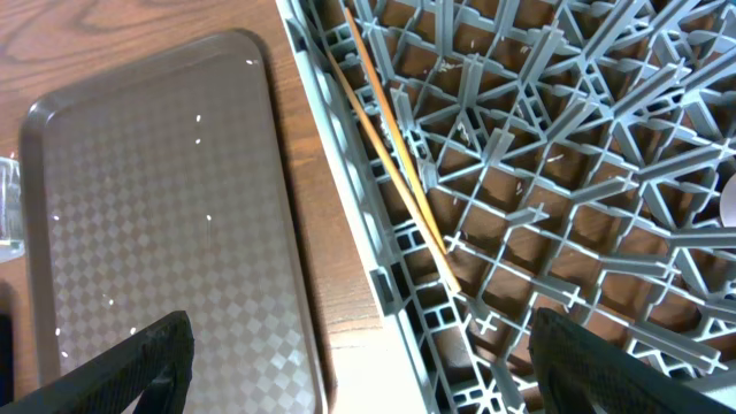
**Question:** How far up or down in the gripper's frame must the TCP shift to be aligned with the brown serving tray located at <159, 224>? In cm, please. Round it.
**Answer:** down: 11 cm

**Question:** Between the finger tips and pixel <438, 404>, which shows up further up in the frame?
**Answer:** the finger tips

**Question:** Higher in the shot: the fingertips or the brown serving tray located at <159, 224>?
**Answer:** the brown serving tray located at <159, 224>

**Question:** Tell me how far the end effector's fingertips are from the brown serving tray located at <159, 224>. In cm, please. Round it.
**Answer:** ~35 cm

